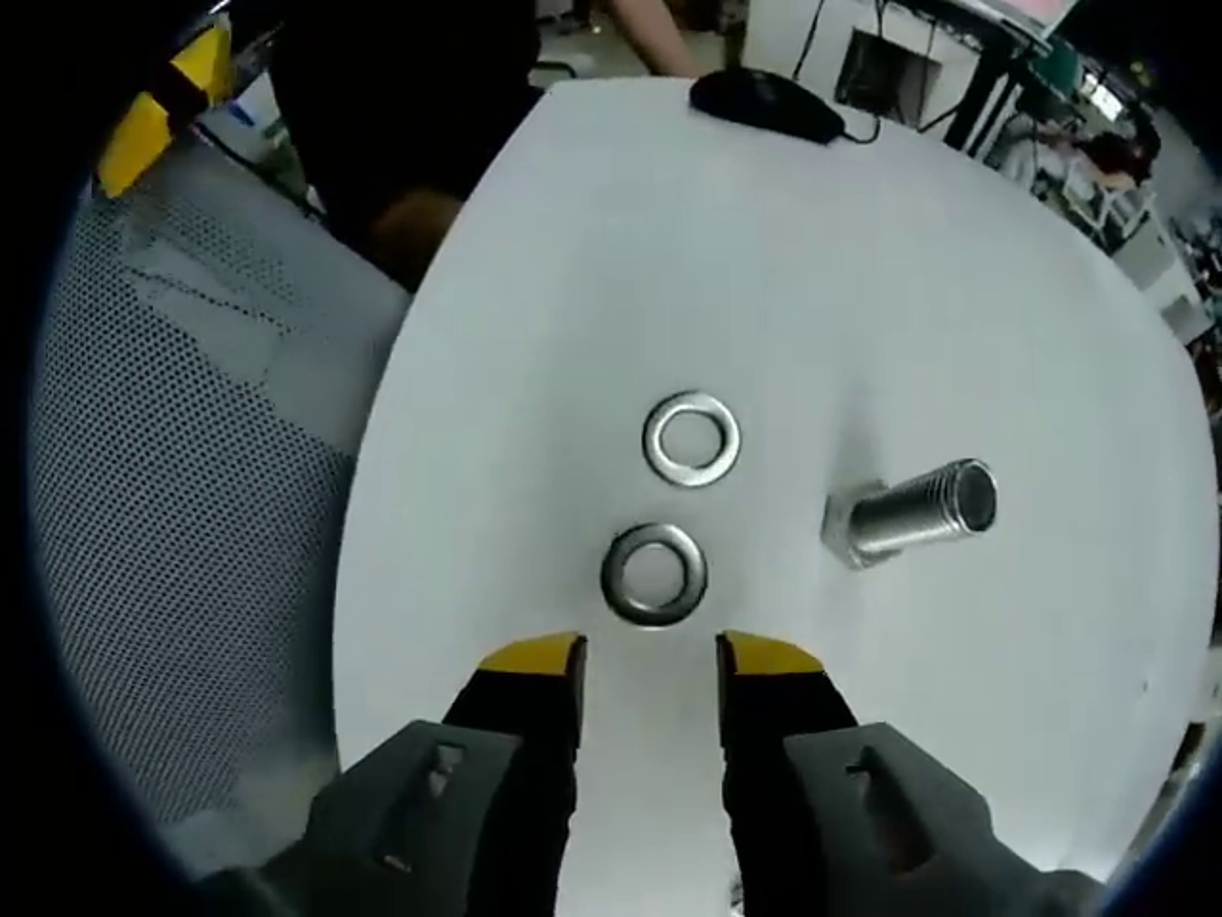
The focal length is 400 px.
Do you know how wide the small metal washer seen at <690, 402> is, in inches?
1.4 inches
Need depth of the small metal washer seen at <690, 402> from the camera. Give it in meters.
0.150 meters
